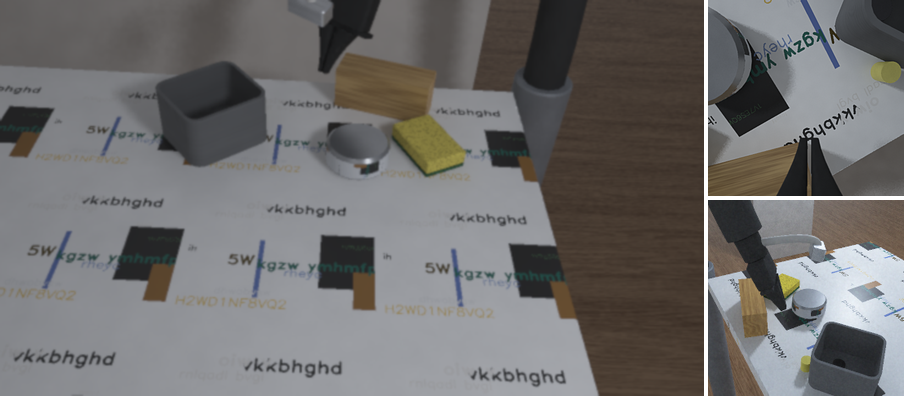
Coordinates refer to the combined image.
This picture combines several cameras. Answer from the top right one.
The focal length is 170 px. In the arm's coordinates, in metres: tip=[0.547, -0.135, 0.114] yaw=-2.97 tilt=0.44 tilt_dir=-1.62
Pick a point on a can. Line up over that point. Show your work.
Can: pixel (711, 56)
Where the gripper would land: (802, 113)
Error right in the picture ≈ -0.075 m
Error up in the picture ≈ 0.060 m
Picture right, in the arm's axes = (cos(yaw), sin(yaw)) = (cos(-2.97), sin(-2.97)) = (-0.985, -0.171)
Picture up, in the arm's axes = (-sin(yaw), cos(yaw)) = (0.171, -0.985)
Move = error right · picture right + error up · picture up = -0.075 · (-0.985, -0.171) + 0.060 · (0.171, -0.985) = (0.084, -0.046) m
Target = tip + move = (0.547, -0.135) + (0.084, -0.046) = (0.631, -0.181) m
Distance to move = √(0.084² + (-0.046)²) = 0.096 m
Lined up to begin with (within 0.02 m)? 0.096 ≥ 0.02, so no
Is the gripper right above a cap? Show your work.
Cap: pixel (886, 71)
Where the gripper would land: (802, 113)
Error right in the picture ≈ 0.083 m
Error up in the picture ≈ 0.046 m
Picture right, in the arm's axes = (cos(yaw), sin(yaw)) = (cos(-2.97), sin(-2.97)) = (-0.985, -0.171)
Picture up, in the arm's axes = (-sin(yaw), cos(yaw)) = (0.171, -0.985)
Move = error right · picture right + error up · picture up = 0.083 · (-0.985, -0.171) + 0.046 · (0.171, -0.985) = (-0.074, -0.060) m
Target = tip + move = (0.547, -0.135) + (-0.074, -0.060) = (0.473, -0.195) m
Distance to move = √((-0.074)² + (-0.060)²) = 0.095 m
Lined up (within 0.02 m)? 0.095 ≥ 0.02, so no
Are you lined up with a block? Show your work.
Block: pixel (744, 175)
Where the gripper would land: (802, 113)
Error right in the picture ≈ -0.057 m
Error up in the picture ≈ -0.047 m
Picture right, in the arm's axes = (cos(yaw), sin(yaw)) = (cos(-2.97), sin(-2.97)) = (-0.985, -0.171)
Picture up, in the arm's axes = (-sin(yaw), cos(yaw)) = (0.171, -0.985)
Move = error right · picture right + error up · picture up = -0.057 · (-0.985, -0.171) + (-0.047) · (0.171, -0.985) = (0.048, 0.056) m
Target = tip + move = (0.547, -0.135) + (0.048, 0.056) = (0.595, -0.079) m
Distance to move = √(0.048² + 0.056²) = 0.074 m
Lined up (within 0.02 m)? 0.074 ≥ 0.02, so no
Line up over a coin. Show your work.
Coin: pixel (882, 9)
Where the gripper would land: (802, 113)
Error right in the picture ≈ 0.083 m
Error up in the picture ≈ 0.110 m
Picture right, in the arm's axes = (cos(yaw), sin(yaw)) = (cos(-2.97), sin(-2.97)) = (-0.985, -0.171)
Picture up, in the arm's axes = (-sin(yaw), cos(yaw)) = (0.171, -0.985)
Move = error right · picture right + error up · picture up = 0.083 · (-0.985, -0.171) + 0.110 · (0.171, -0.985) = (-0.063, -0.123) m
Target = tip + move = (0.547, -0.135) + (-0.063, -0.123) = (0.484, -0.258) m
Distance to move = √((-0.063)² + (-0.123)²) = 0.138 m
Lined up to begin with (within 0.02 m)? 0.138 ≥ 0.02, so no
